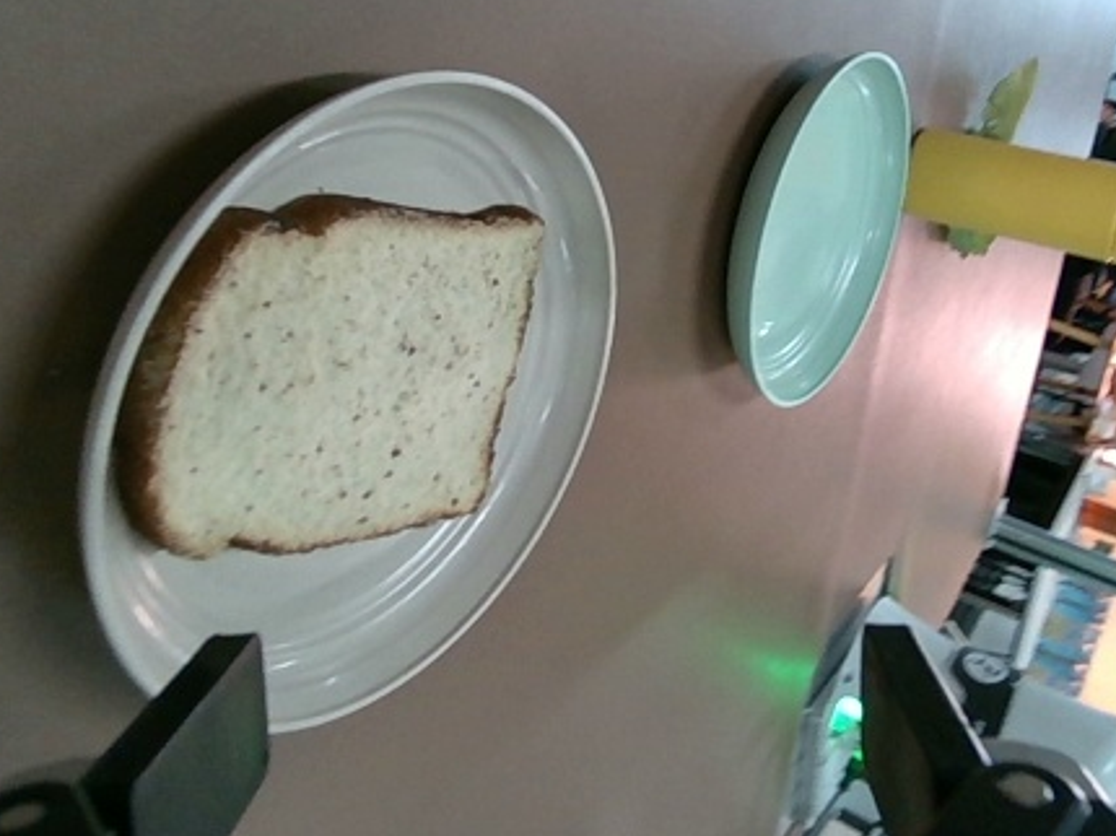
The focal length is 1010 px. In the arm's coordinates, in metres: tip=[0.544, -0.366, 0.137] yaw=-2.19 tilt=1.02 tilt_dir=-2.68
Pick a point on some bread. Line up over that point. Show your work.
Bread: pixel (328, 356)
Going straight down, the gripper lands at: (125, 397)
Gap right in the picture ≈ 0.052 m
Gap up in the picture ≈ -0.017 m (measured in the arm's xy plane; from this camera angle, the point appears above the landing spot)
Picture right, in the arm's axes = (cos(yaw), sin(yaw)) = (cos(-2.19), sin(-2.19)) = (-0.580, -0.814)
Picture up, in the arm's axes = (-sin(yaw), cos(yaw)) = (0.814, -0.580)
Move = gap right × picture right + gap up × picture up = 0.052 × (-0.580, -0.814) + (-0.017) × (0.814, -0.580) = (-0.044, -0.032) m
Goal = tip + move = (0.544, -0.366) + (-0.044, -0.032) = (0.500, -0.398) m
Length of the move = √((-0.044)² + (-0.032)²) = 0.054 m
Lined up before moving (within 0.02 m)? 0.054 ≥ 0.02, so no
